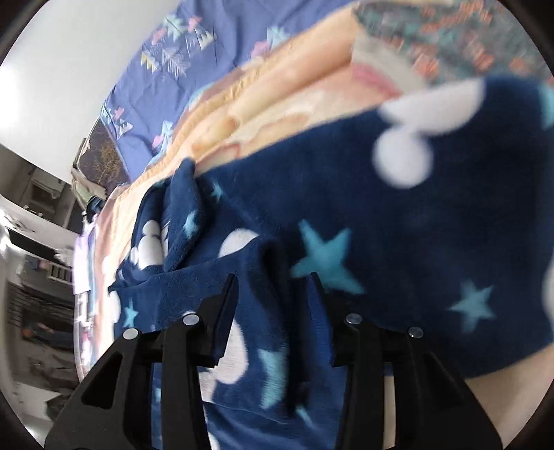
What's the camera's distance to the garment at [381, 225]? around 10.6 cm
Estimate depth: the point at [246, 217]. around 17.7 cm
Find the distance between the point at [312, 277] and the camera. around 11.1 cm
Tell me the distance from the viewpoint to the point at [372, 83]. around 19.2 cm
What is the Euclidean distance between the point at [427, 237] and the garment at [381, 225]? around 2.7 cm
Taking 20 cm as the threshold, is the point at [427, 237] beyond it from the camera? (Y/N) N
